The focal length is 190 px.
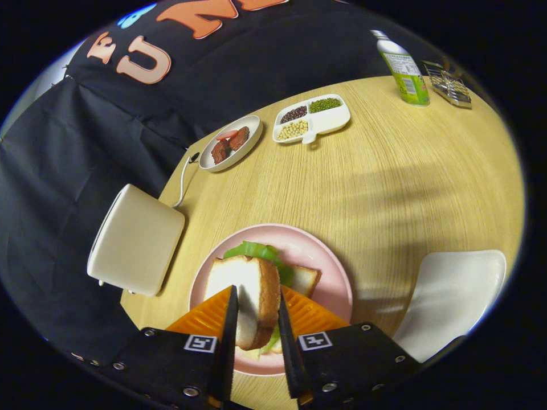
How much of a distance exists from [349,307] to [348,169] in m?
0.183

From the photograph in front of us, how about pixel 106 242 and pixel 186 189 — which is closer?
pixel 106 242

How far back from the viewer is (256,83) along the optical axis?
531mm

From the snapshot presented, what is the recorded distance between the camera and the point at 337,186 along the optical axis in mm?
223

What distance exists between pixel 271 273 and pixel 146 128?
1131 millimetres

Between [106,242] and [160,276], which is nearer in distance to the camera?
[106,242]

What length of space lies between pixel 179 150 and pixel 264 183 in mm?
913

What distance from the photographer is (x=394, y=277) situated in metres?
0.129

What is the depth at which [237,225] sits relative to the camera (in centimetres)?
28.2

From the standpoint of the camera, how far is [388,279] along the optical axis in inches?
5.17

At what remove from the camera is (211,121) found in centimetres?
83.2

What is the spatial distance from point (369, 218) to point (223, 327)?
0.561 feet

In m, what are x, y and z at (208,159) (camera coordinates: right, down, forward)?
(-0.178, -0.148, 0.488)

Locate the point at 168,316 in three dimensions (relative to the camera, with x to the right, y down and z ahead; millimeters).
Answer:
(-186, 234, 241)

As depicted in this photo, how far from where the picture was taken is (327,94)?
1.128ft

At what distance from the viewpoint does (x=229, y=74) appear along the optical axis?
1.641ft

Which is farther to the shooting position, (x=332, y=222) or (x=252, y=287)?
(x=332, y=222)

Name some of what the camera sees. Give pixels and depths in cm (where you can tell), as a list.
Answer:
- bottle [404, 69]
- white tray [453, 296]
- leafy greens [255, 250]: 19.1 cm
- divided dish [311, 118]: 31.4 cm
- oval dish [231, 144]: 44.0 cm
- pink plate [325, 268]: 15.1 cm
